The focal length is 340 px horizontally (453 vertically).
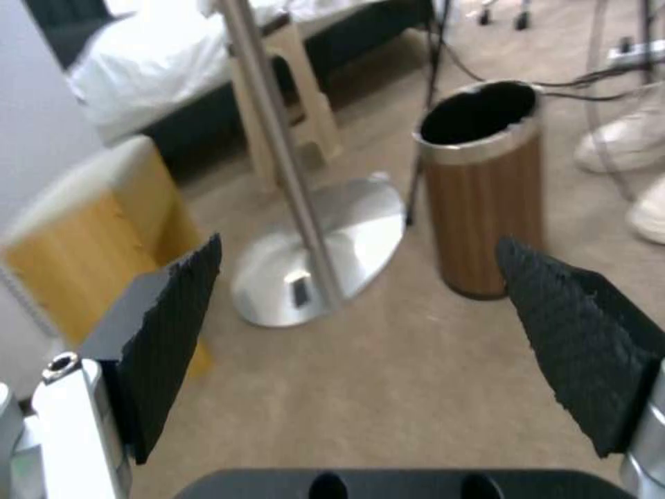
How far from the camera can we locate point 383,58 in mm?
2210

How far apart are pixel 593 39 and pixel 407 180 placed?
2.852 ft

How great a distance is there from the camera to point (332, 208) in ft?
3.682

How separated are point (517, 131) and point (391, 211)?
1.591 ft

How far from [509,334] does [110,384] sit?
2.177 feet

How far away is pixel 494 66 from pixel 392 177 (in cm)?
69.4

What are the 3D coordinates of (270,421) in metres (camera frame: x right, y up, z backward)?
(-0.128, -0.264, -0.676)

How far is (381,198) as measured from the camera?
1.055 metres

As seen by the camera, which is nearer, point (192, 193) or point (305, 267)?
point (305, 267)

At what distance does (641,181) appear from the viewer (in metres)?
0.713

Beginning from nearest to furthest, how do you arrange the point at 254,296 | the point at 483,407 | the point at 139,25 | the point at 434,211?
the point at 483,407 < the point at 434,211 < the point at 254,296 < the point at 139,25

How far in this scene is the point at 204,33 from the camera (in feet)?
5.529

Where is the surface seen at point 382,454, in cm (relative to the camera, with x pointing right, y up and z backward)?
(8.0, -25.7, -55.1)

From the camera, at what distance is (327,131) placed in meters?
1.440

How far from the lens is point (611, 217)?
69.8cm

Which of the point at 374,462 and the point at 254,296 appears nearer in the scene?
the point at 374,462

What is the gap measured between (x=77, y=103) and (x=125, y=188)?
0.664m

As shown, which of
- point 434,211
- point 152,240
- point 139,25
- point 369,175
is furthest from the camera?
point 139,25

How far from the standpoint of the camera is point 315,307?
2.756ft

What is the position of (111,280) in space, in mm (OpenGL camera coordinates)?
(-472, -52, -706)

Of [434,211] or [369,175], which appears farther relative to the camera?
[369,175]

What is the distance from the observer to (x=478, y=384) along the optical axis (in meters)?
0.570

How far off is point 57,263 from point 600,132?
47.68 inches
